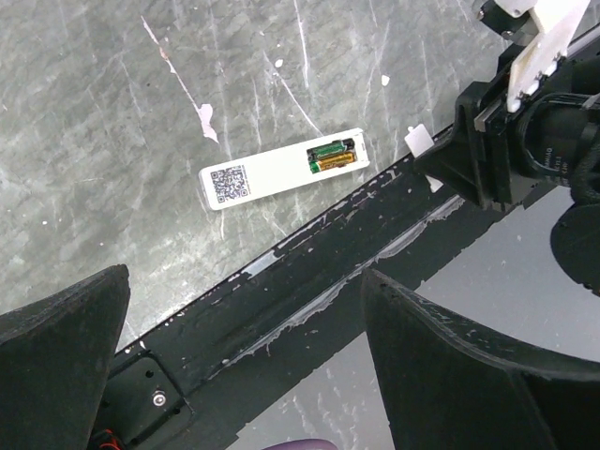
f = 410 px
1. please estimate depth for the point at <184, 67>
around 0.32 meters
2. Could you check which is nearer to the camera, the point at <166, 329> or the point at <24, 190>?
the point at <24, 190>
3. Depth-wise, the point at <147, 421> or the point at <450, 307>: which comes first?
the point at <147, 421>
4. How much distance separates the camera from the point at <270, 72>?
around 0.35 meters
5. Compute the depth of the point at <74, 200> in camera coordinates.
around 0.30 meters
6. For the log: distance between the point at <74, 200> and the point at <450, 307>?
around 0.37 meters
